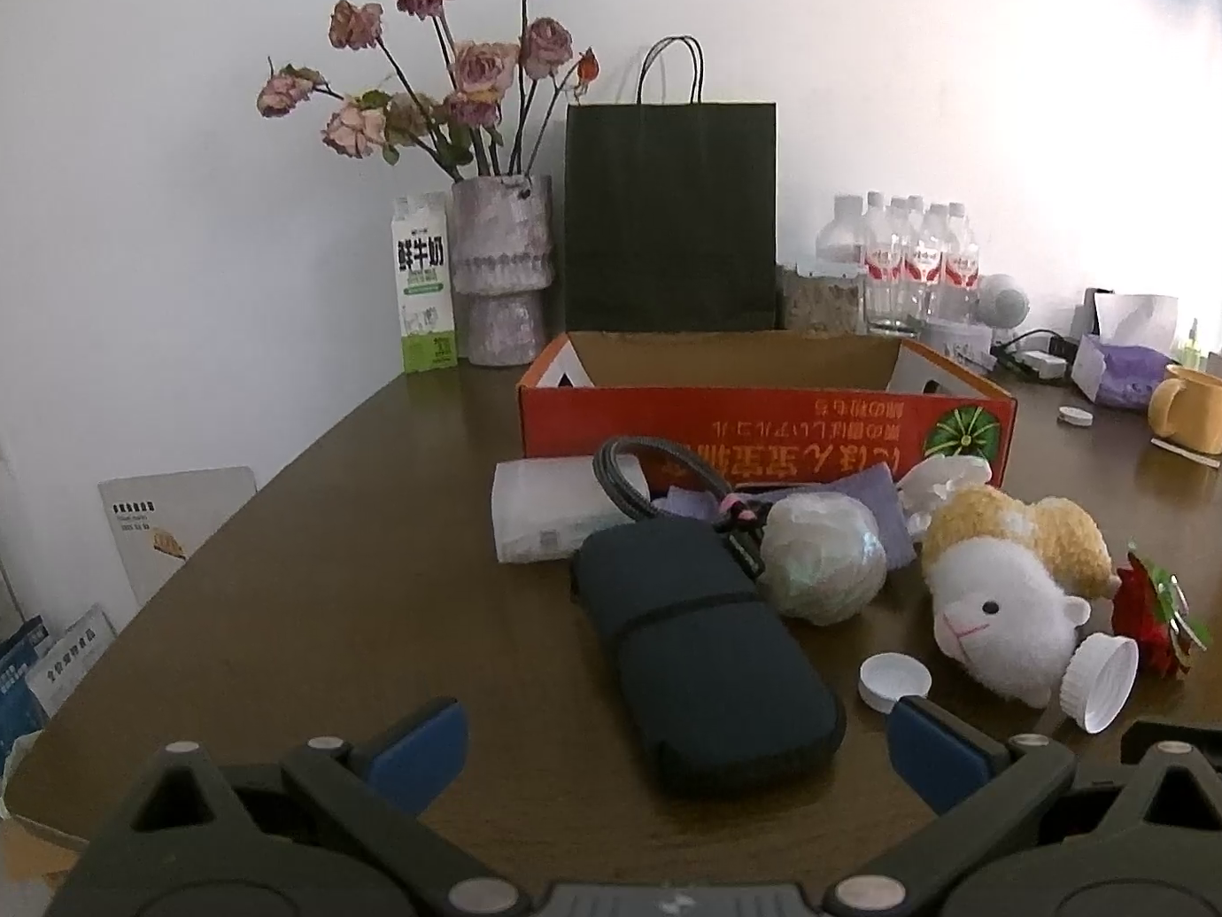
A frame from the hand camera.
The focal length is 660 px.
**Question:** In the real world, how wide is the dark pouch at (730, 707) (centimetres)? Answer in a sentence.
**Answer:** The real width of the dark pouch at (730, 707) is roughly 6.9 centimetres.

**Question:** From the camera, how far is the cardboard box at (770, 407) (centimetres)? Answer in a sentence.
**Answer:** The depth at the cardboard box at (770, 407) is 39.9 centimetres.

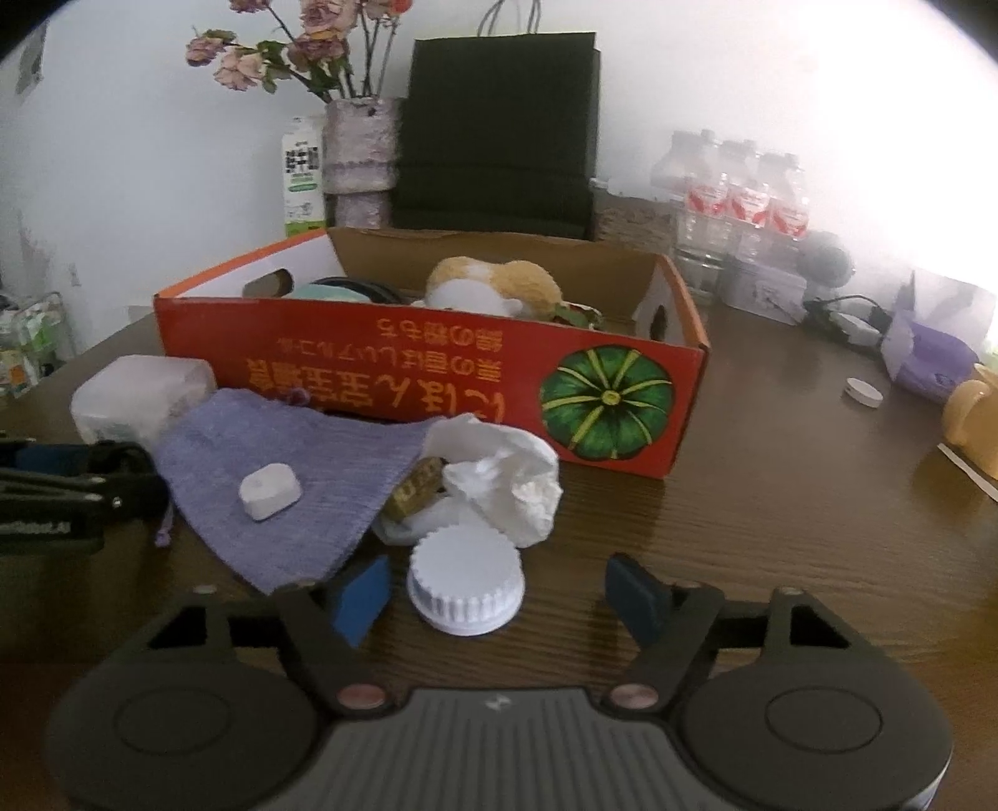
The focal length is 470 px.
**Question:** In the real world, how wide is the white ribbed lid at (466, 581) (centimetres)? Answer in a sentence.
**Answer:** The real width of the white ribbed lid at (466, 581) is roughly 4.0 centimetres.

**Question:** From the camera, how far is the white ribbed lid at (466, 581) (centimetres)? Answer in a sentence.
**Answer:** The depth at the white ribbed lid at (466, 581) is 14.8 centimetres.

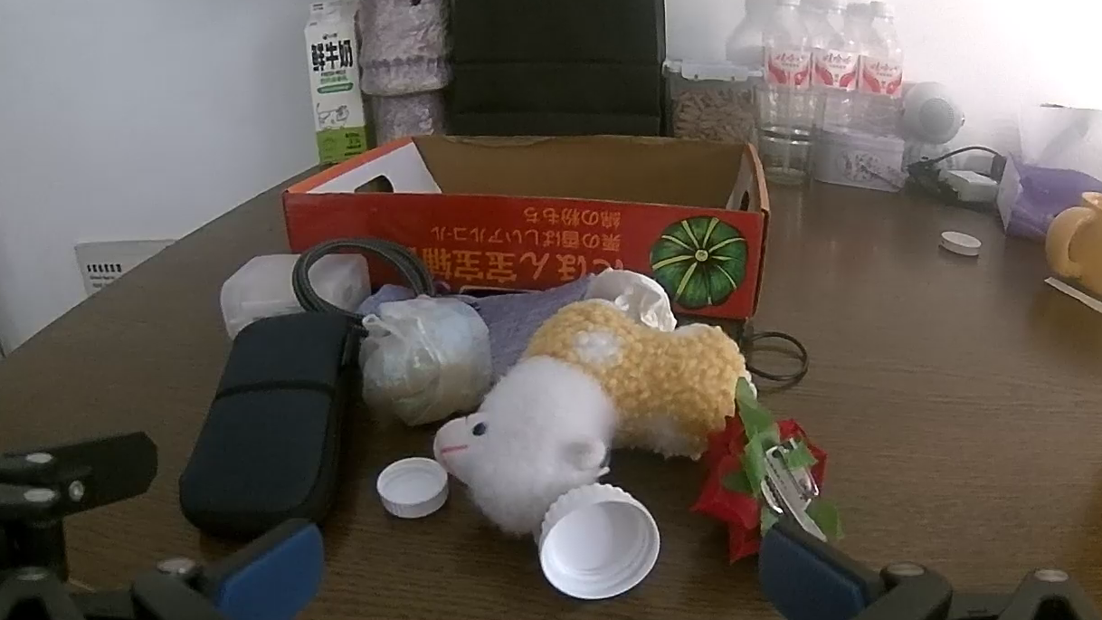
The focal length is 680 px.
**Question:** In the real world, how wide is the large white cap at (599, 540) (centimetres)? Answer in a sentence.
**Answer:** The real width of the large white cap at (599, 540) is roughly 4.2 centimetres.

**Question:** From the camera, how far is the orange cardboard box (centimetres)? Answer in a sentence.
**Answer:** The depth at the orange cardboard box is 41.6 centimetres.

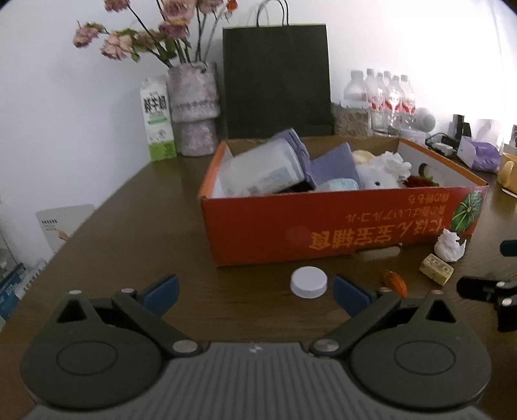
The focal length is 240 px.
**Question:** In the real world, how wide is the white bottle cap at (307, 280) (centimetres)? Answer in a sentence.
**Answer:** The real width of the white bottle cap at (307, 280) is roughly 3.0 centimetres.

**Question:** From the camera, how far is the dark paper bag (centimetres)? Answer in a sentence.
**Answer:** The depth at the dark paper bag is 50.5 centimetres.

